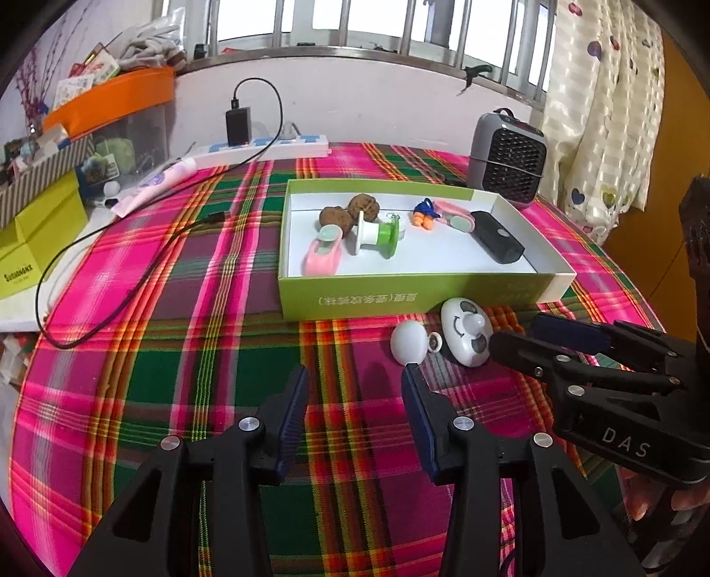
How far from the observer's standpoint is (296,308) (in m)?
0.157

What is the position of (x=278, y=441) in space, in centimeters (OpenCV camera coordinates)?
(-2.2, 4.1, 7.1)

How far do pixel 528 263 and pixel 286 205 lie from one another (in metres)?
0.238

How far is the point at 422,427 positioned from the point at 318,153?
0.430 m

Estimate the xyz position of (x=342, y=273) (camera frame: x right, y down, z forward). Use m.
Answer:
(-0.009, -0.021, 0.201)

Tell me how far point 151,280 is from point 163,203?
16.1 cm

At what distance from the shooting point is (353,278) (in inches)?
5.78

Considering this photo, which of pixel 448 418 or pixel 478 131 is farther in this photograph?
pixel 478 131

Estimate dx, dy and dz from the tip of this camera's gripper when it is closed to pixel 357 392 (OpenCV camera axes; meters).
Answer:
(0.001, 0.013, 0.008)

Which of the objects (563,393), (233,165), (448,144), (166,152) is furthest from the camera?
(448,144)

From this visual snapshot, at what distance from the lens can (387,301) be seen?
16.5 cm

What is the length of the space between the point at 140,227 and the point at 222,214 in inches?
4.39

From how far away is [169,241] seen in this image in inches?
7.76

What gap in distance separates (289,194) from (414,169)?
9.99 inches

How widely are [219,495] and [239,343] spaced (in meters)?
0.113

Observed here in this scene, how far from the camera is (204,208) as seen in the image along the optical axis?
26.2 cm

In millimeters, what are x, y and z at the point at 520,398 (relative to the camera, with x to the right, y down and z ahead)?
(102, 60, 139)

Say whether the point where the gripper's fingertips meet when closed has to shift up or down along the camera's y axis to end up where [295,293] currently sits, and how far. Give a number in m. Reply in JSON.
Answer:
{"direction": "up", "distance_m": 0.040}

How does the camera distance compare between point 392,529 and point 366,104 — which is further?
point 366,104

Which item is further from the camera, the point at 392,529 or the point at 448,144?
the point at 448,144

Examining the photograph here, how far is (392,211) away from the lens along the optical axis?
0.275m

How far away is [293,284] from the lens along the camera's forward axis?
5.68 inches

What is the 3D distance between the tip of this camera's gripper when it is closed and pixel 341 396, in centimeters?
1.7

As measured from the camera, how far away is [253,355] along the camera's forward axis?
148 millimetres

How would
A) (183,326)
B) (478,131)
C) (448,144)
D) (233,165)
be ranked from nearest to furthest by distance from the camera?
(183,326) < (478,131) < (233,165) < (448,144)

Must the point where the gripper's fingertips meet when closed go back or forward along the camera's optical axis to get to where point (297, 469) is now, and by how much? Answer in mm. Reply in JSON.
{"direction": "back", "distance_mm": 23}

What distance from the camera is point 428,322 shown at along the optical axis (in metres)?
0.176
